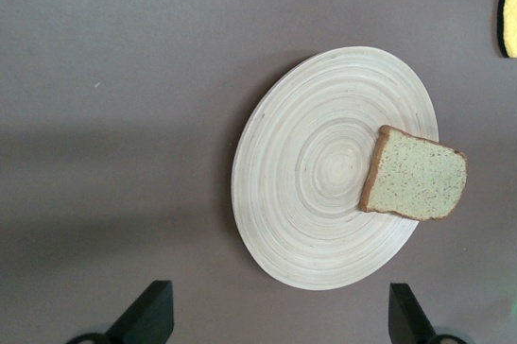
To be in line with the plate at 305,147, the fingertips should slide 0.4 inches to the right.
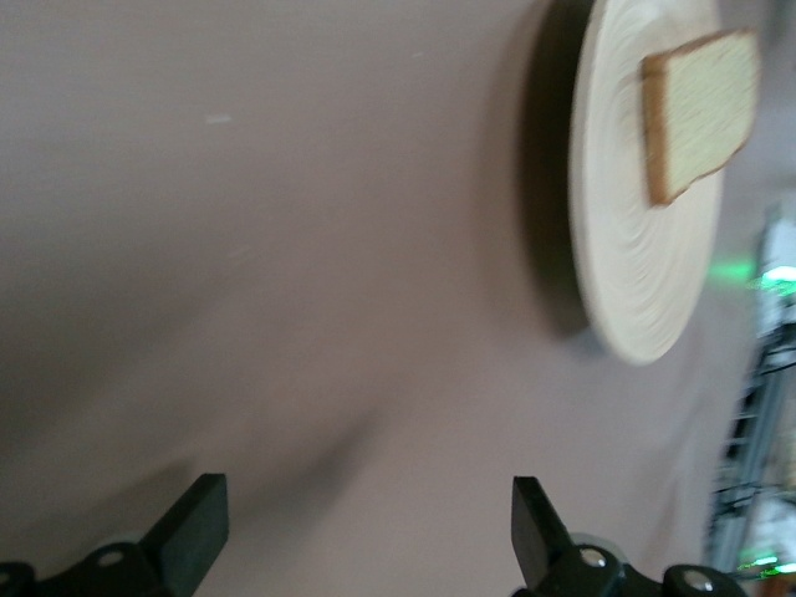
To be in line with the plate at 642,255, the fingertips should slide 7.9 inches to the right.
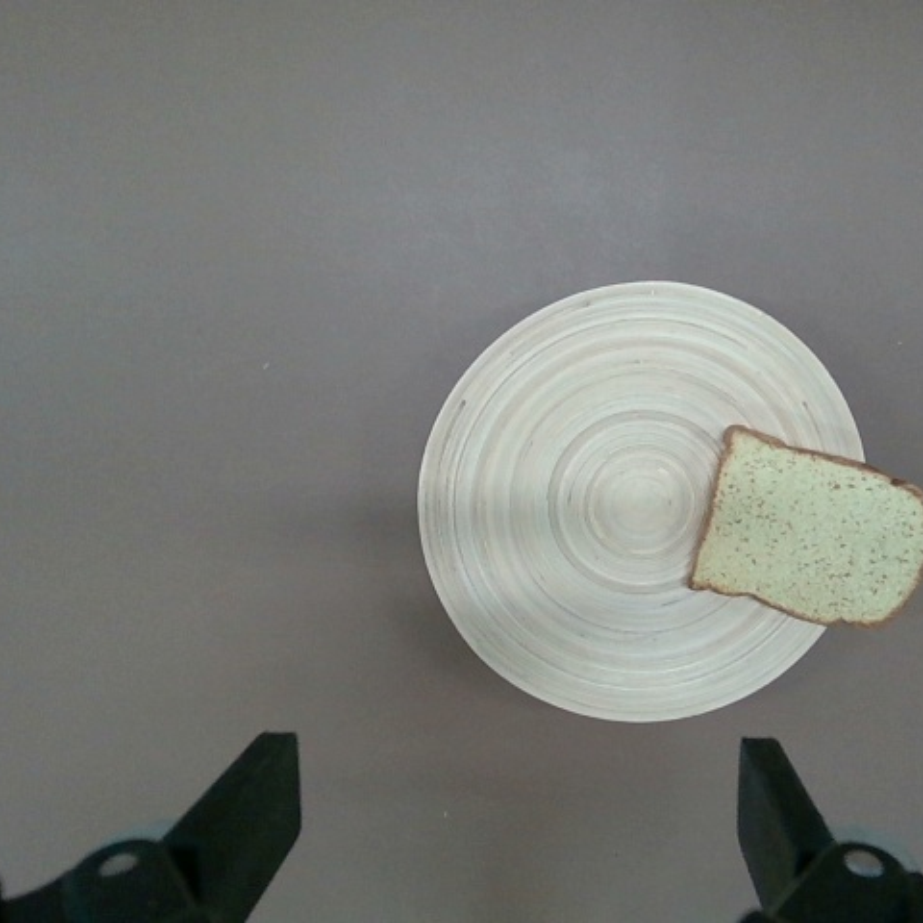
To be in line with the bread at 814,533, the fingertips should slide 6.7 inches to the right.
